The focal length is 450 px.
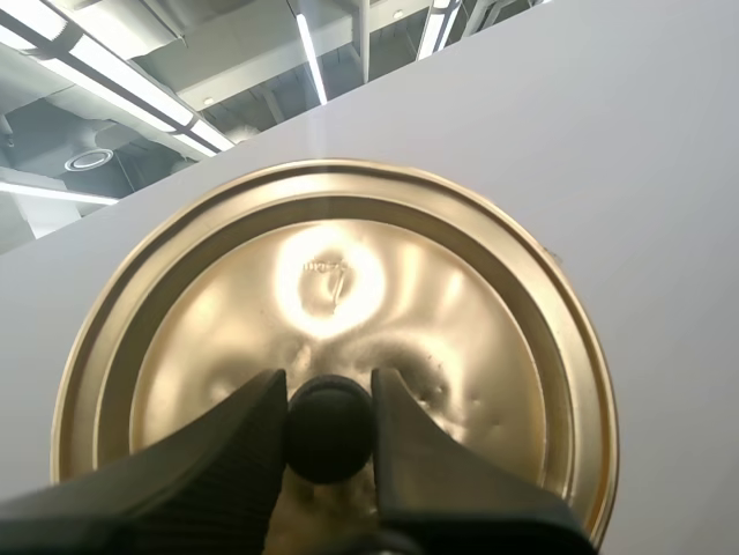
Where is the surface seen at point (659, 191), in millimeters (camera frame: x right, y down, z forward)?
(187, -52, 294)

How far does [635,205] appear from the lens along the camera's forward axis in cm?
29.2

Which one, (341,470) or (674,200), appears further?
(674,200)

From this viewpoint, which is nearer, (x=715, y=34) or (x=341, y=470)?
(x=341, y=470)

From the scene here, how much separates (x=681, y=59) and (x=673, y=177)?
9.4cm

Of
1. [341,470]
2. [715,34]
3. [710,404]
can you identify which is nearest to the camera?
[341,470]

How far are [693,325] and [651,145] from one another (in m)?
0.12

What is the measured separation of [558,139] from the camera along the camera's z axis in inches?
12.00

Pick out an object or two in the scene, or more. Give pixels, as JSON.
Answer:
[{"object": "gold lid", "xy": [335, 335]}]

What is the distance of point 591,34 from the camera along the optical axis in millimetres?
326

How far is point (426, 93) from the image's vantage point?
0.31 meters

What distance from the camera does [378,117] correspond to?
1.011 ft

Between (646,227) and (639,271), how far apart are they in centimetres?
3.0

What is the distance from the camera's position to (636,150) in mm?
301

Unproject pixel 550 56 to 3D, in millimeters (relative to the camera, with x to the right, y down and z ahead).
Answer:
(126, -155, 322)

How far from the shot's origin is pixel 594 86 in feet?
1.03

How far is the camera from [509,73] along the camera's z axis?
318 millimetres
